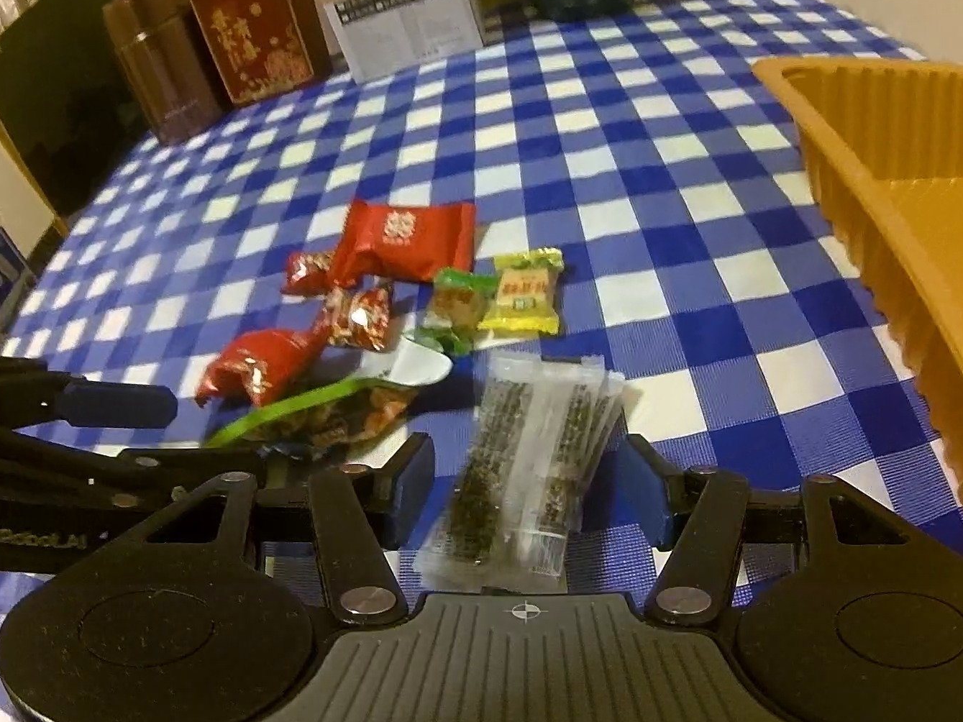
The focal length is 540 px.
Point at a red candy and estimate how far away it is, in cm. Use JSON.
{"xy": [257, 365], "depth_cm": 20.3}
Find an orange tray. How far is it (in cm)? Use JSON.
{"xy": [956, 180], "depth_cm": 23.2}
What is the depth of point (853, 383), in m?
0.17
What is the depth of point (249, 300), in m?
0.28
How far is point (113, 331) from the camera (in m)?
0.29
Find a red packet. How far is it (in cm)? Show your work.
Location: (400, 242)
Edge pixels: (339, 243), (473, 246)
Size in the image = √((473 - 339)² + (246 - 243)²) = 134 px
True size ≈ 6.6 cm
Distance = focal length · true size / size in the image = 540 · 6.6 / 134 = 26.6 cm
